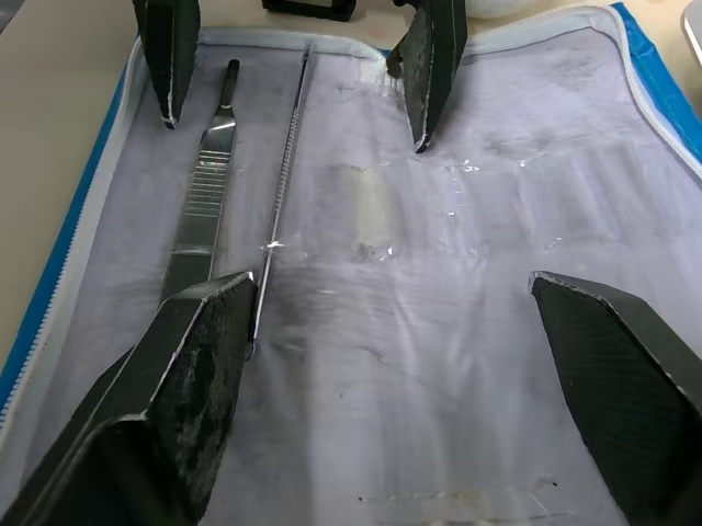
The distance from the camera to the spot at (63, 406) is 0.079 m.
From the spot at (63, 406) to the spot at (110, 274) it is 0.029 m.
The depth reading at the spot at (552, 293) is 0.092 m.
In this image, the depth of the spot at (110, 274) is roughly 0.096 m.
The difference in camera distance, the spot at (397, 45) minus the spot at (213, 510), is 0.073 m.
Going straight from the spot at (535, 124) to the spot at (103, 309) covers 0.127 m.
